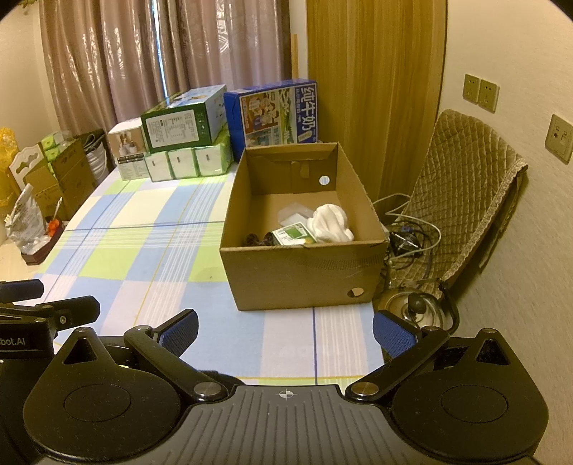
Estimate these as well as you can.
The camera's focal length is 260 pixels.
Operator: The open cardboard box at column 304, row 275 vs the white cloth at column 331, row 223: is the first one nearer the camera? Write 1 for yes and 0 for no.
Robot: 1
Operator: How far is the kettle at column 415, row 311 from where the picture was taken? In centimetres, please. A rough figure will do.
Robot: Roughly 50 cm
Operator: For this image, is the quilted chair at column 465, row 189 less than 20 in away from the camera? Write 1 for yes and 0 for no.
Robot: 0
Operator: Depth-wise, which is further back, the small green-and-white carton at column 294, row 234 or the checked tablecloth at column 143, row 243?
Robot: The checked tablecloth
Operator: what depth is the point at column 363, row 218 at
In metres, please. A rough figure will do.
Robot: Roughly 0.42 m
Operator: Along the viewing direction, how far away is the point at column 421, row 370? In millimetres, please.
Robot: Roughly 66 mm
